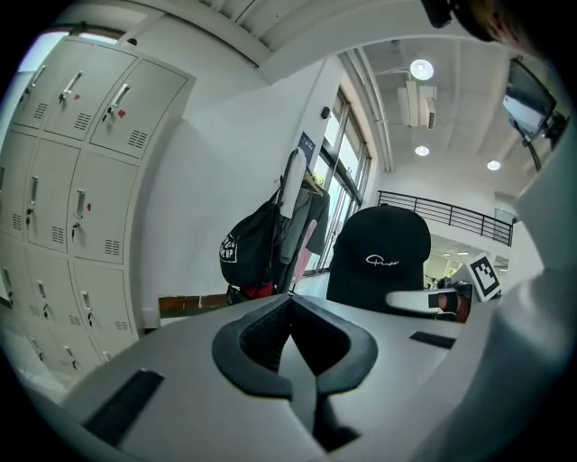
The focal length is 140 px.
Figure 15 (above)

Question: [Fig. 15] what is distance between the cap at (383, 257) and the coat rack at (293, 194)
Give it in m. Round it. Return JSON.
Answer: {"estimate_m": 0.7}

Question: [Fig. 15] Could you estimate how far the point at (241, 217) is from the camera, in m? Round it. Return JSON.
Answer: {"estimate_m": 1.2}

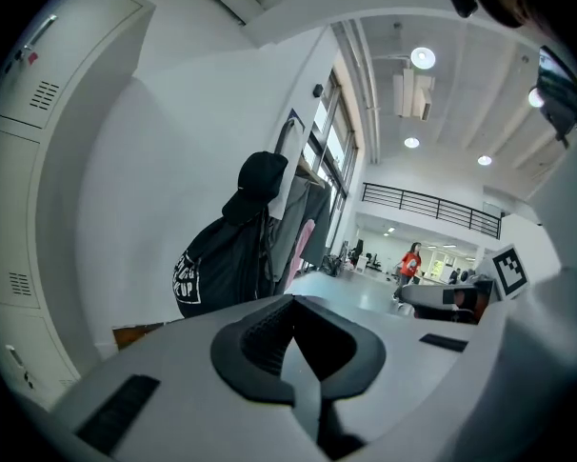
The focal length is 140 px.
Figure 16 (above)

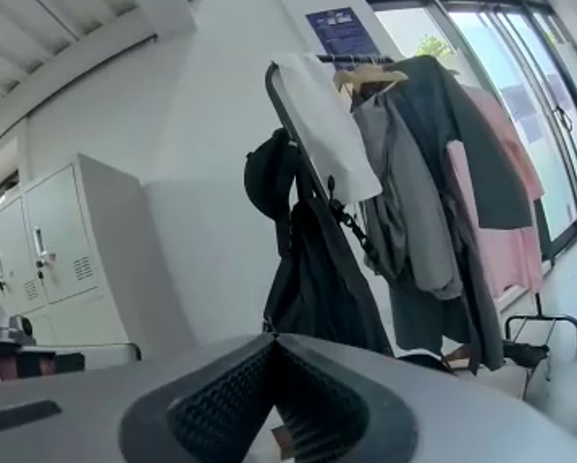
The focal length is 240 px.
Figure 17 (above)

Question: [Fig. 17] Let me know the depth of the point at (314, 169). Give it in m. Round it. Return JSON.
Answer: {"estimate_m": 0.6}

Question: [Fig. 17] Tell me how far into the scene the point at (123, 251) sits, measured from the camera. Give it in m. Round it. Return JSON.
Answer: {"estimate_m": 0.8}

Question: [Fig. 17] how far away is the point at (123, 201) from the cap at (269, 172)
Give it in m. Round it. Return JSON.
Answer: {"estimate_m": 0.8}

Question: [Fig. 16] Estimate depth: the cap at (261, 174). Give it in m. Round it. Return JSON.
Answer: {"estimate_m": 0.4}

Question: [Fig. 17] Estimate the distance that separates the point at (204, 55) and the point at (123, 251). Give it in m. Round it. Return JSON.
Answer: {"estimate_m": 1.1}

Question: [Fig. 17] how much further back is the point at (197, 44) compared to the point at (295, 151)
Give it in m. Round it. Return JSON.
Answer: {"estimate_m": 0.6}

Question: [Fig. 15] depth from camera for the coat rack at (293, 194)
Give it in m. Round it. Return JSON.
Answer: {"estimate_m": 0.9}

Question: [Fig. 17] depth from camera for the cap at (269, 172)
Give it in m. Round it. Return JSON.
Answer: {"estimate_m": 0.5}

